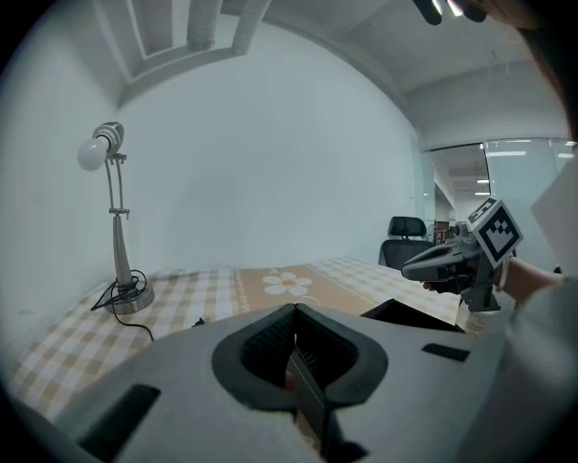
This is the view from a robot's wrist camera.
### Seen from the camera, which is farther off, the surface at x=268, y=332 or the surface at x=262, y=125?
the surface at x=262, y=125

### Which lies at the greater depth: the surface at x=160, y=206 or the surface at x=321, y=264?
the surface at x=321, y=264

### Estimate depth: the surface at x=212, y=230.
roughly 0.518 meters

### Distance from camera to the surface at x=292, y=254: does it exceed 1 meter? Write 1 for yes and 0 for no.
0

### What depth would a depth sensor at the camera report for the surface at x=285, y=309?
roughly 0.095 meters

